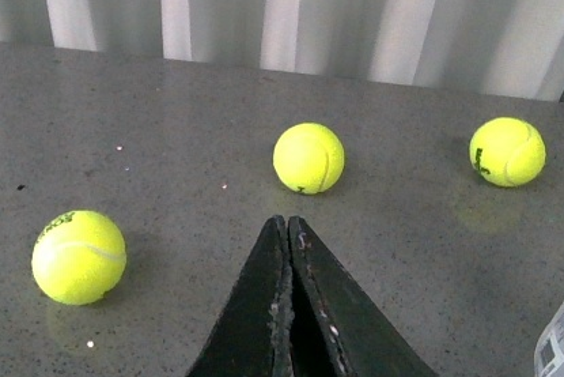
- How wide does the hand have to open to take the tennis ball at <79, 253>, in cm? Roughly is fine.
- It's about 6 cm across.
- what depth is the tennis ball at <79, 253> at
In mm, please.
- Somewhere near 377 mm.
